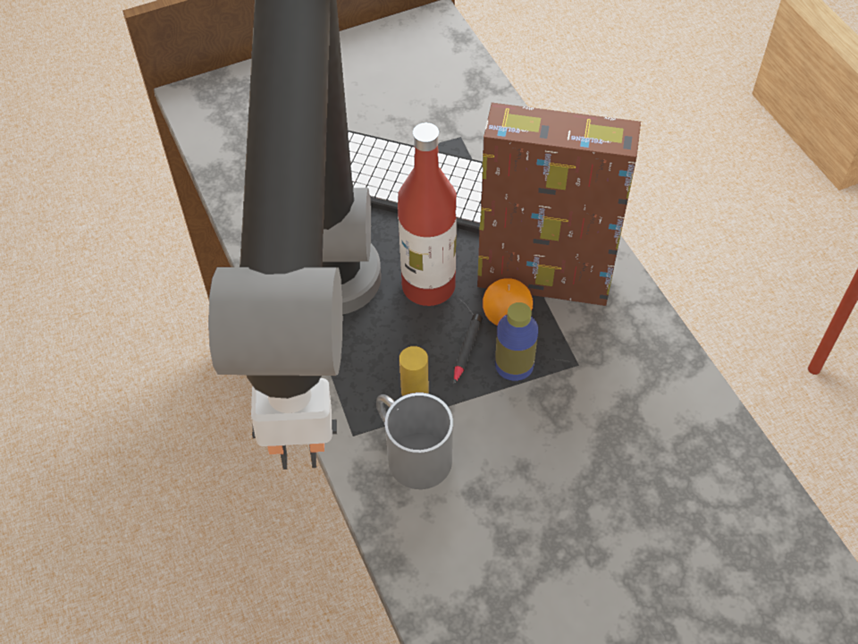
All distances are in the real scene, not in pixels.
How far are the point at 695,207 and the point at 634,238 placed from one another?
18.4 centimetres

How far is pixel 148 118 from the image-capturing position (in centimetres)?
284.9

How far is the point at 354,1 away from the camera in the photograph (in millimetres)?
1832

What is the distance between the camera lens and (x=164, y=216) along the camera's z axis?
104.58 inches

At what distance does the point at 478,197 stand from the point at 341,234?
28.9 cm

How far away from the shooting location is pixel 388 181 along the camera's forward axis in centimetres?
164.7

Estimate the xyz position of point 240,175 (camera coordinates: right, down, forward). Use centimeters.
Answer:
(-28.8, -22.4, 168.1)

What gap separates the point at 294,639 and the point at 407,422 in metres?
0.85

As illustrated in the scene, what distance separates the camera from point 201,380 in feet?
7.83

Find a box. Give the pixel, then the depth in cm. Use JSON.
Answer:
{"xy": [554, 199], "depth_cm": 137.3}

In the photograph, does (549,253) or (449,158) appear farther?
(449,158)

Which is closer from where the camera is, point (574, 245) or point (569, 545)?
point (569, 545)

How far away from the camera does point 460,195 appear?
1629 millimetres

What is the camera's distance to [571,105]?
2858mm

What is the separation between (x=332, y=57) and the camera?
122.1cm

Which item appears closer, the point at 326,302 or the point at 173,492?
the point at 326,302

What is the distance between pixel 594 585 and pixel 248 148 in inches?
25.78

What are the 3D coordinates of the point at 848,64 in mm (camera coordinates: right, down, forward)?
(948, -580, 2481)
